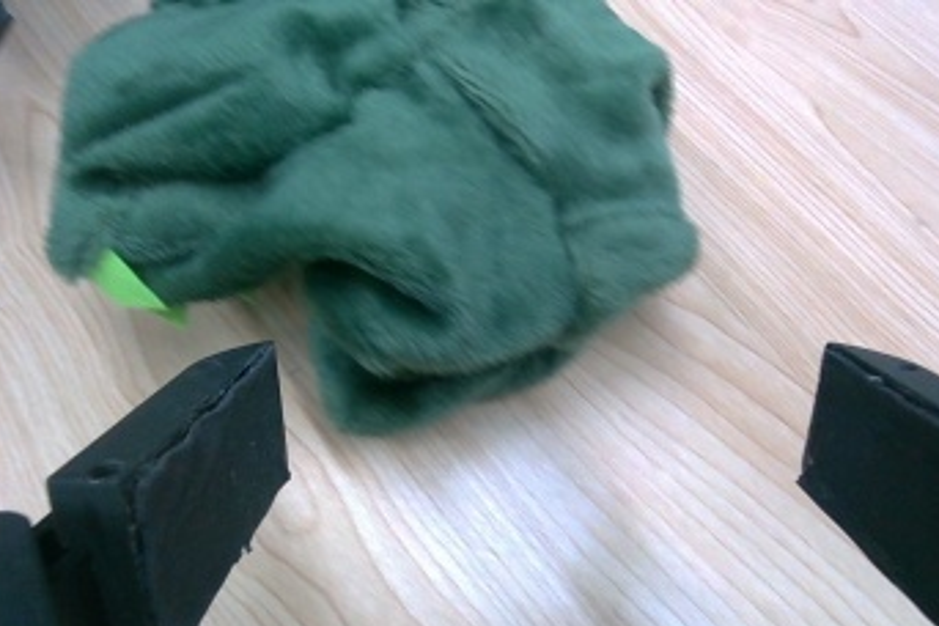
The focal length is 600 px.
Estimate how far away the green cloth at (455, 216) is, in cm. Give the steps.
Physical span ≈ 14.0 cm
Edge pixels: (53, 216), (682, 216)
Span in the image = 682 - 53 = 629 px
Distance from the camera = focal length · physical span / span in the image = 600 · 14.0 / 629 = 13.4 cm
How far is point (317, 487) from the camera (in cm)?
14.9
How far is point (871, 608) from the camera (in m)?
0.147
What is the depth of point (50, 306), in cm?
16.6
